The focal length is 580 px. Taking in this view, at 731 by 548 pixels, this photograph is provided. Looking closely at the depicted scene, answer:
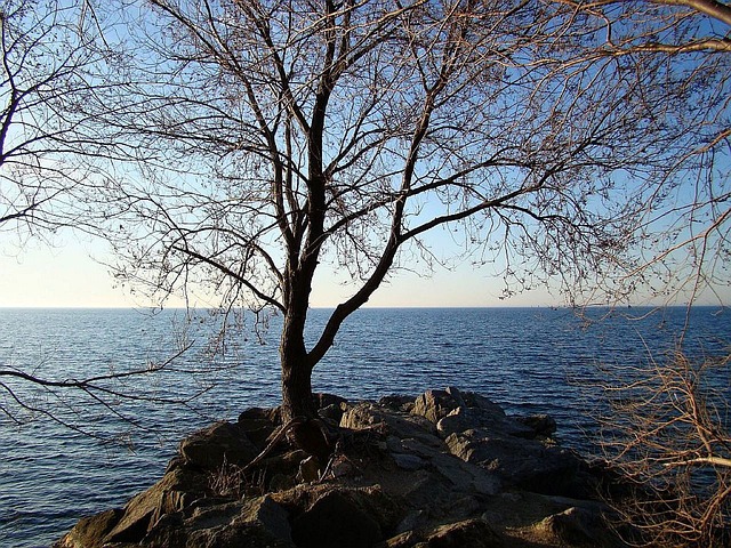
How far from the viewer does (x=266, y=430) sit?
12.1 m

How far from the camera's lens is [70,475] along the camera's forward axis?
17016mm

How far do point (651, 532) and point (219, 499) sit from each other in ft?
16.2

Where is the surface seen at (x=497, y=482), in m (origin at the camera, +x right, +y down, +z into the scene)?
(2.06, 3.26, 9.07)

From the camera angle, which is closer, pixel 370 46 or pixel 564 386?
pixel 370 46

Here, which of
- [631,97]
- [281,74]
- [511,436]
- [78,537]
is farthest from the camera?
[511,436]

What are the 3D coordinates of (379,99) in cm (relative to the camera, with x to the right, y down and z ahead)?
(18, -220, 734)

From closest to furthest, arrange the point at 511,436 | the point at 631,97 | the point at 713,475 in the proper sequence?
the point at 631,97 < the point at 511,436 < the point at 713,475

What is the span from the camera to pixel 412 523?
6891 millimetres

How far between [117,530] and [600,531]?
21.5ft

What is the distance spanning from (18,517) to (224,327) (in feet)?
30.2

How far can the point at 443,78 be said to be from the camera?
22.0 ft

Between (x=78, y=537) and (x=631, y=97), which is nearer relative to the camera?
(x=631, y=97)

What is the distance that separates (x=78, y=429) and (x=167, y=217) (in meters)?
3.47

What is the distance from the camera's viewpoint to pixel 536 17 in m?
5.75

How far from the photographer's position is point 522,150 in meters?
7.75

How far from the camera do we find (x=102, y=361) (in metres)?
40.9

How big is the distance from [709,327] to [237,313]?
65.1 meters

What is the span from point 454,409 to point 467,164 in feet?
21.6

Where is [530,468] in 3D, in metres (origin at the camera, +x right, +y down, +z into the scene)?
(2.72, 3.21, 9.57)

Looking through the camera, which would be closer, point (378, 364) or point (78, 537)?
point (78, 537)

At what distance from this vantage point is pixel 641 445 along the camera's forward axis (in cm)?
657

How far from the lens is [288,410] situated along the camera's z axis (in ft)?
32.3
